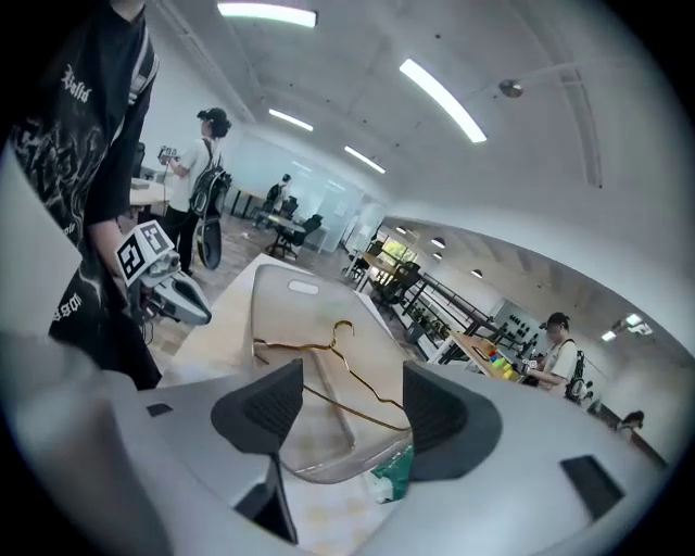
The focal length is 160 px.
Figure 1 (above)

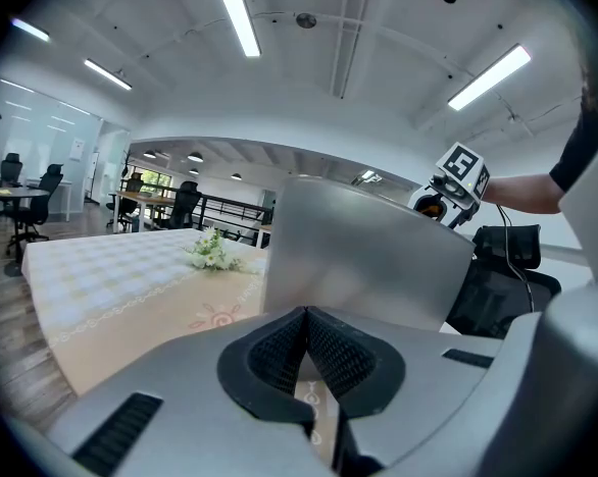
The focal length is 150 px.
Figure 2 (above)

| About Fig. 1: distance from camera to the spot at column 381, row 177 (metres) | 5.17 |
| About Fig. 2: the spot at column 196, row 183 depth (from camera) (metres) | 2.40 |
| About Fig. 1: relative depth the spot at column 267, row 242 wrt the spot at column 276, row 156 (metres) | -0.56 |
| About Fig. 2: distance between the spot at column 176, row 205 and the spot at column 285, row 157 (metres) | 3.28 |
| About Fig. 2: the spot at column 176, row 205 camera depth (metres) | 2.23 |
